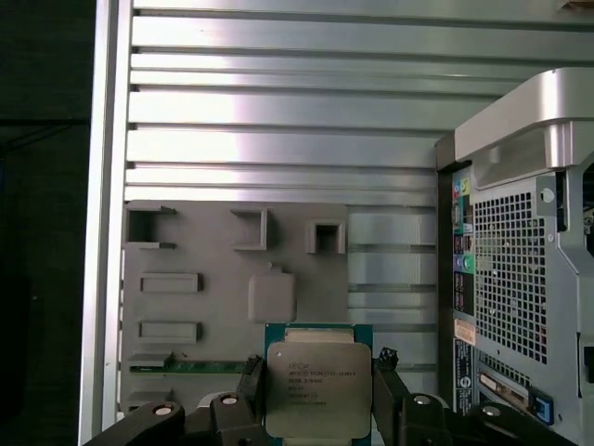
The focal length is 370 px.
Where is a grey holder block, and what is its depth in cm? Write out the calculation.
Location: (325, 234)
Edges: (305, 236), (345, 236)
Apparent span = 345 - 305 = 40 px
Real span ≈ 3.6 cm
Depth = focal length * real span / apparent span = 370 * 3.6 / 40 = 33.3 cm
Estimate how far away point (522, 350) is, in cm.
24.9
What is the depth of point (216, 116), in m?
0.373
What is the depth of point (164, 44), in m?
0.375
